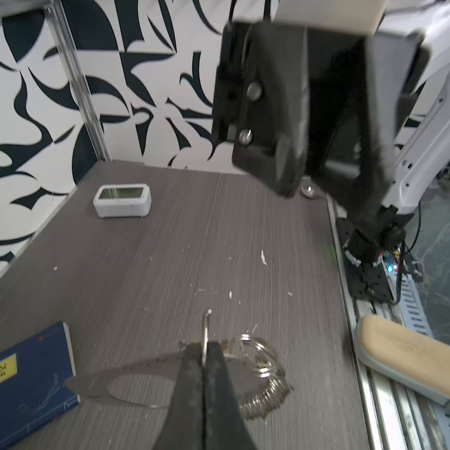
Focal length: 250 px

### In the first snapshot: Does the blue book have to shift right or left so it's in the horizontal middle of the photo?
right

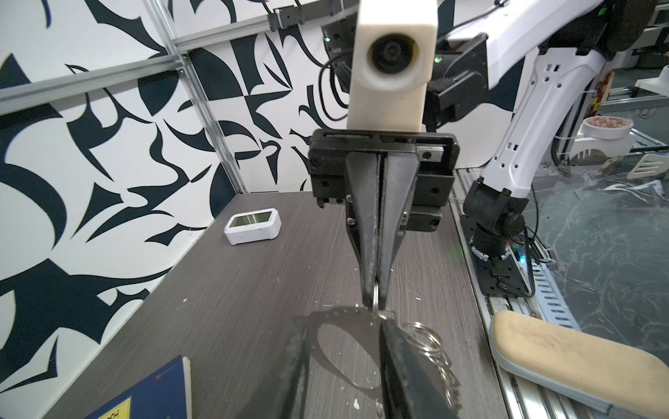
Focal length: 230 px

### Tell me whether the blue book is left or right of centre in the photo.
left

